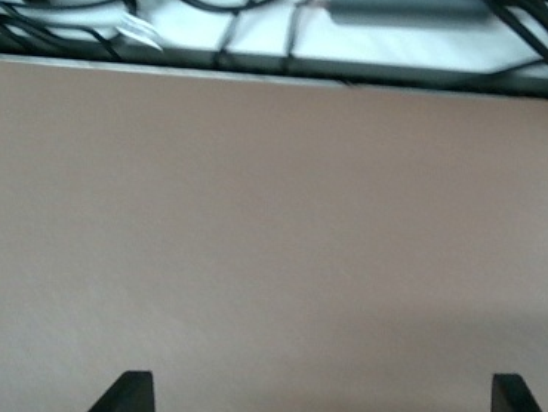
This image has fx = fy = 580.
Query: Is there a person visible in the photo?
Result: No, there is not.
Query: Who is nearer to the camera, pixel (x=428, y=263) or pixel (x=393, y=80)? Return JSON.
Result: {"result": "pixel (x=428, y=263)"}
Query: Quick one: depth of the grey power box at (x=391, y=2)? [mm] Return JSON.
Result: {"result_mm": 312}
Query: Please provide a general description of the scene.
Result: A plain, smooth beige-brown surface fills most of the view. Along the top edge, several black cables and part of a dark grey object appear against a bright, pale background. Two dark gripper tips are visible at the bottom of the view.
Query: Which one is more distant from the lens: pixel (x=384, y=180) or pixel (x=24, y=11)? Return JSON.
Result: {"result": "pixel (x=24, y=11)"}
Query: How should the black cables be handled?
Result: Move them gently, without pulling, pinching or bending them sharply.
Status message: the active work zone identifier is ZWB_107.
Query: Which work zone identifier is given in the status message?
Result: ZWB_107
